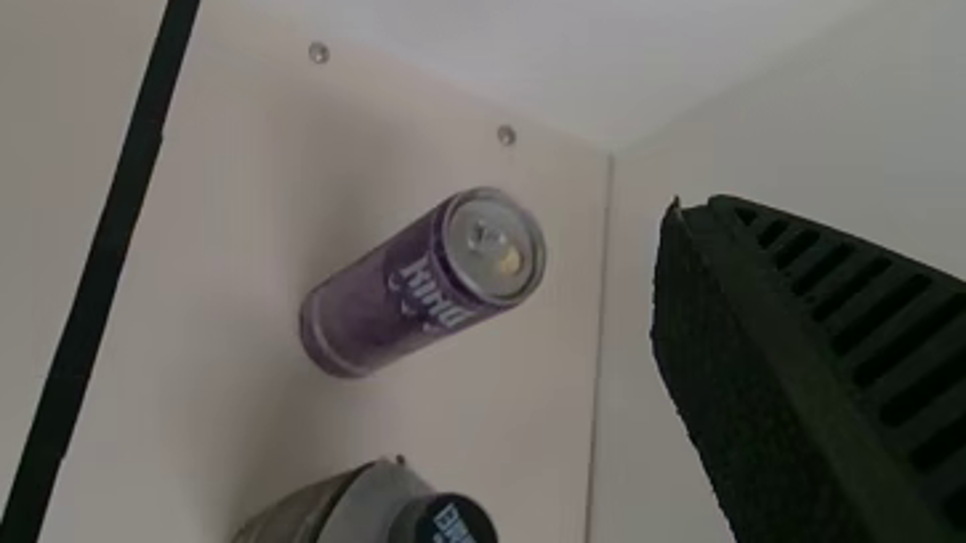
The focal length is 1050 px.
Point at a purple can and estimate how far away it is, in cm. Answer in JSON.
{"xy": [464, 264], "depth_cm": 45.5}
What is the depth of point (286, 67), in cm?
63.6
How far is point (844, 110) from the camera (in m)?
0.551
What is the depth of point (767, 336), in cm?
8.8
